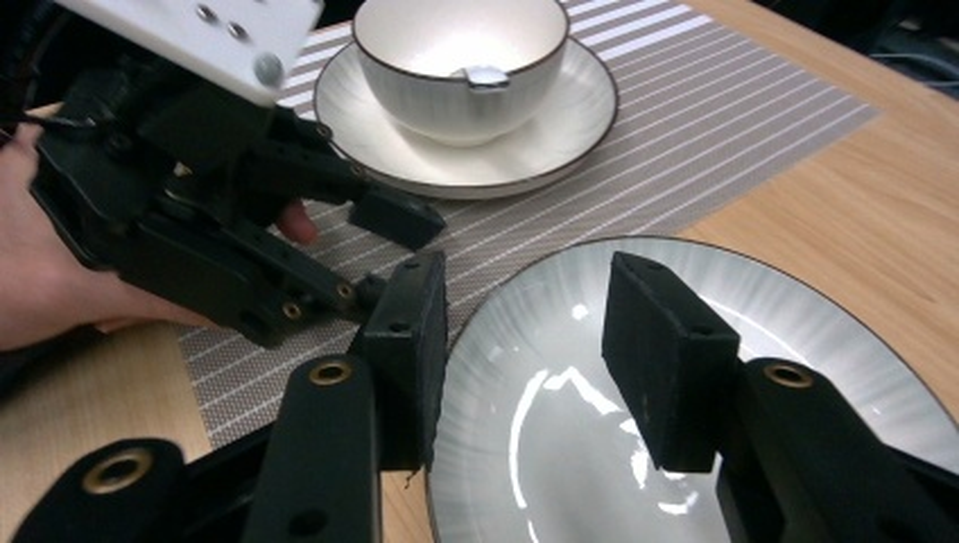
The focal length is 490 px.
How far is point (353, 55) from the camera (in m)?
0.32
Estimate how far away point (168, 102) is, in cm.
12.4
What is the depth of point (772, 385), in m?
0.06
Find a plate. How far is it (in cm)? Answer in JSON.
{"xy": [543, 478], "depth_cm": 17.9}
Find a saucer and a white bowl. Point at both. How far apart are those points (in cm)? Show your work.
Saucer: pixel (507, 166), depth: about 28.6 cm
White bowl: pixel (460, 48), depth: about 30.9 cm
Offset in the image plane: about 8.4 cm
Depth offset = 30.9 - 28.6 = 2.3 cm
Total distance = sqrt(offset in the image plane^2 + depth offset^2) = sqrt(8.4^2 + 2.3^2) = 8.7 cm
